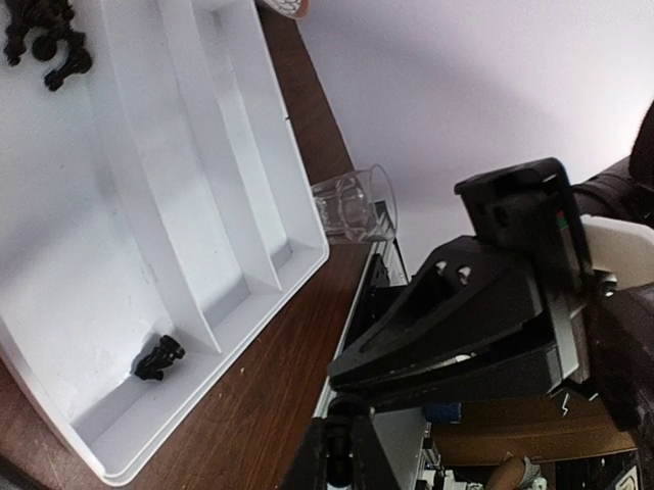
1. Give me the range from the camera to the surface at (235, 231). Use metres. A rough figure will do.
I'd say 0.26 m.
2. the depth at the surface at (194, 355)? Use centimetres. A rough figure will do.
I'd say 19 cm.
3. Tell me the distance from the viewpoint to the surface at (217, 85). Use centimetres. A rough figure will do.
Estimated at 26 cm.
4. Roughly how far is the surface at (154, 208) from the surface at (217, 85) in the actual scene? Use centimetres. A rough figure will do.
~15 cm
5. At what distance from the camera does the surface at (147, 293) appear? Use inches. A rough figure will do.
That's 7 in.
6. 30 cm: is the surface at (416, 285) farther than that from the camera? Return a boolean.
false
